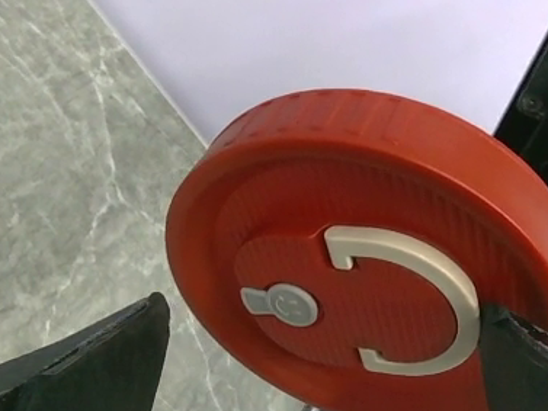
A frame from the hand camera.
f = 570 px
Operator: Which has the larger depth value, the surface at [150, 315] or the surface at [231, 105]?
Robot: The surface at [231, 105].
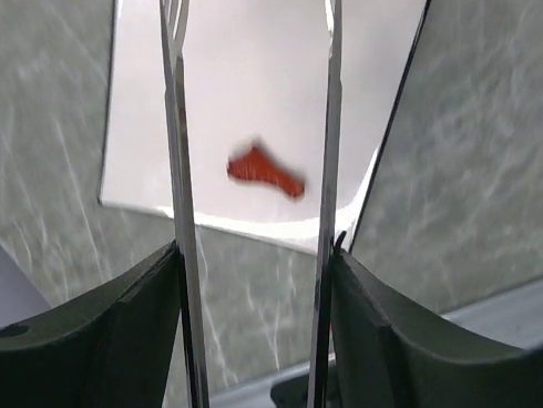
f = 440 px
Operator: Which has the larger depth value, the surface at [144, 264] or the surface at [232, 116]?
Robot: The surface at [232, 116].
